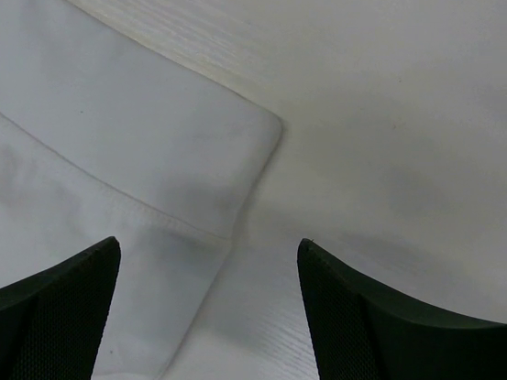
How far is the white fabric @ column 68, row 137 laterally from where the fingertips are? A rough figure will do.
77 mm left
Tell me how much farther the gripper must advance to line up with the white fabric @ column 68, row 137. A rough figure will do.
roughly 67 mm
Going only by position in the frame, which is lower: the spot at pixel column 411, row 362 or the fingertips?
the spot at pixel column 411, row 362
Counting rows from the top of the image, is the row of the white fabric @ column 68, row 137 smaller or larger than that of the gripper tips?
smaller
